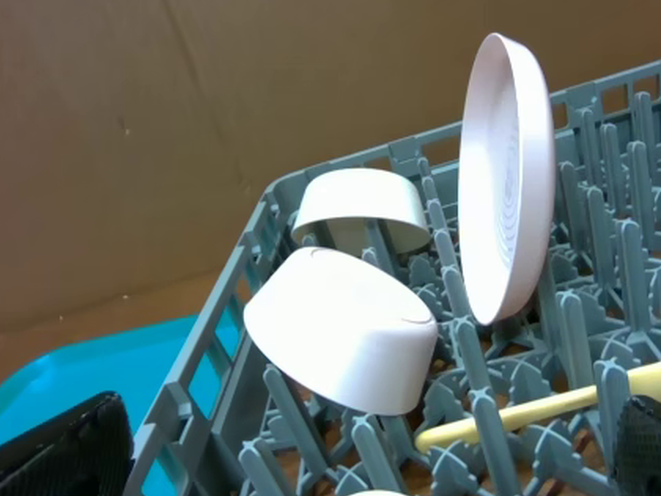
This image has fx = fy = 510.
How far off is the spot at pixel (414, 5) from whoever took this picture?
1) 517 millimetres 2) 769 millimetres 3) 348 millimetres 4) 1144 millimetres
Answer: 1
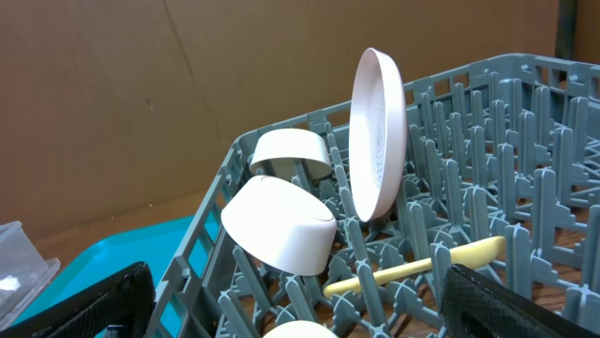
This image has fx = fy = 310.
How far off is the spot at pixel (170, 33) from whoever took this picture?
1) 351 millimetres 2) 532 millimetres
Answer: 2
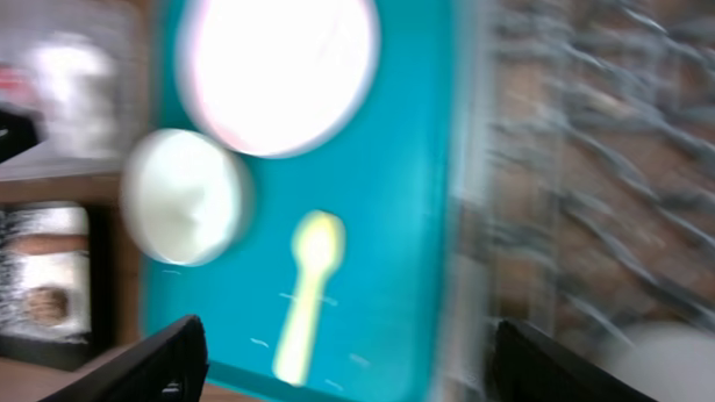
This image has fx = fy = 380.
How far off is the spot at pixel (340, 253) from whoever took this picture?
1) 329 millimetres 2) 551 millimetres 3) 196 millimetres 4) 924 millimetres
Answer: 1
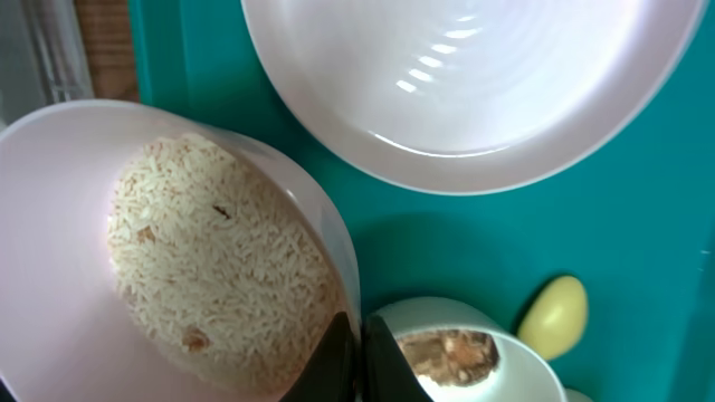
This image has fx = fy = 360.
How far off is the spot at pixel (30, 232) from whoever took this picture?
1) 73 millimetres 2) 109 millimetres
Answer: 2
